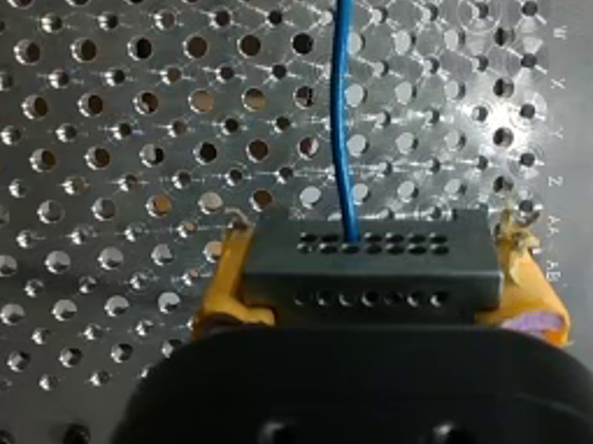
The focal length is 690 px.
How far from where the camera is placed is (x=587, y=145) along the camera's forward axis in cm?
28.4

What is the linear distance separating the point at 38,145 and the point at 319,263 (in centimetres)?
19.3

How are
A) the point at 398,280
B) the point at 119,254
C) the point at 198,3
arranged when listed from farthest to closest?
the point at 119,254 > the point at 198,3 > the point at 398,280

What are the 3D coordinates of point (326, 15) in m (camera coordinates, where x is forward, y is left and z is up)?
(0.269, -0.012, 0.080)

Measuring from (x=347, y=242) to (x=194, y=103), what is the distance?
6.63 inches

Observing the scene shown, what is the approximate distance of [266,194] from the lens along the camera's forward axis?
0.284 m

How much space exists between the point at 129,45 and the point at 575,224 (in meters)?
0.196

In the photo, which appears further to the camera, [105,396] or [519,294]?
[105,396]

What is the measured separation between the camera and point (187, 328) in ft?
0.972

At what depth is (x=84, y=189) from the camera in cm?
28.1

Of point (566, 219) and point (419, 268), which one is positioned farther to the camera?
point (566, 219)

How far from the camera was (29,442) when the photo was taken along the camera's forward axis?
0.304 meters

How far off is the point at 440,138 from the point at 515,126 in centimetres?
3.2

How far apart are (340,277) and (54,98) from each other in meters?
0.194

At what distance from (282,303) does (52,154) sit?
0.623 ft

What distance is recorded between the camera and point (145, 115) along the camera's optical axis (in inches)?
10.84

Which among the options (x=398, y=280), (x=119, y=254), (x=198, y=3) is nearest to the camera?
(x=398, y=280)

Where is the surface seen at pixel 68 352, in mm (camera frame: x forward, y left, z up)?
(297, 92, -53)

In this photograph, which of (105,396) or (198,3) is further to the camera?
(105,396)

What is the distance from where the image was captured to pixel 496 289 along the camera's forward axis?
0.367 ft

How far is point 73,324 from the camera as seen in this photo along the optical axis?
294 millimetres

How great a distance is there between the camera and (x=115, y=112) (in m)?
0.275

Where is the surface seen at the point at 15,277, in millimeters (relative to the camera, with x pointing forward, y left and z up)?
(288, 110, -22)
